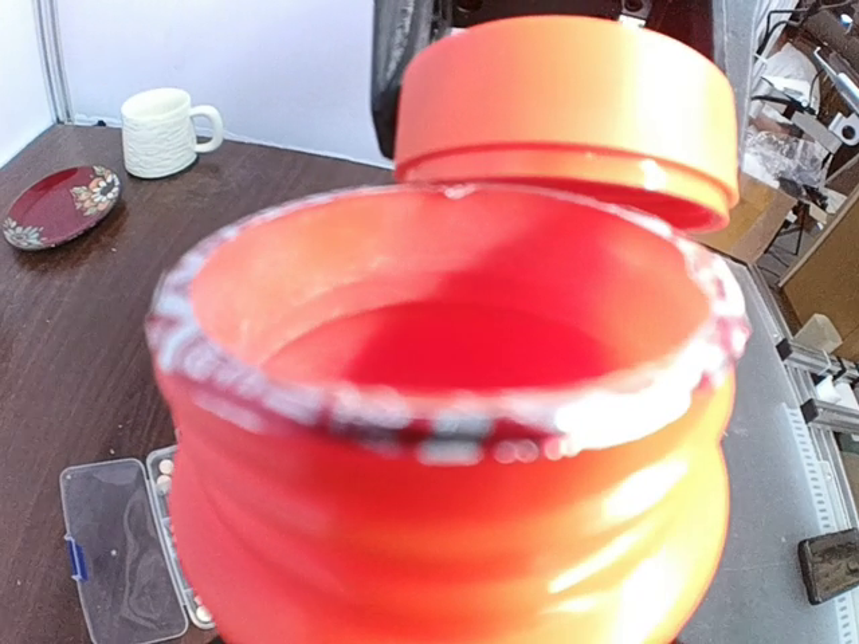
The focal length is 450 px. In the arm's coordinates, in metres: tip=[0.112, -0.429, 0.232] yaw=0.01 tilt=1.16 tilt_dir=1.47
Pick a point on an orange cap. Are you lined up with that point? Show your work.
Orange cap: at (607, 110)
Going straight down, the gripper lands at: (366, 629)
Gap right in the picture ~ -0.005 m (measured parallel to the ground, though from here the point appears right of the landing spot)
Gap up in the picture ~ 0.023 m
Picture right, in the arm's axes = (cos(yaw), sin(yaw)) = (cos(0.01), sin(0.01)) = (1.000, 0.010)
Picture up, in the arm's axes = (-sin(yaw), cos(yaw)) = (-0.010, 1.000)
Move = gap right * picture right + gap up * picture up = -0.005 * (1.000, 0.010) + 0.023 * (-0.010, 1.000) = (-0.005, 0.023) m
Target = tip + move = (0.112, -0.429) + (-0.005, 0.023) = (0.107, -0.406) m
Length of the move = sqrt((-0.005)**2 + 0.023**2) = 0.024 m
Lined up (within 0.02 m)? 0.024 >= 0.02, so no
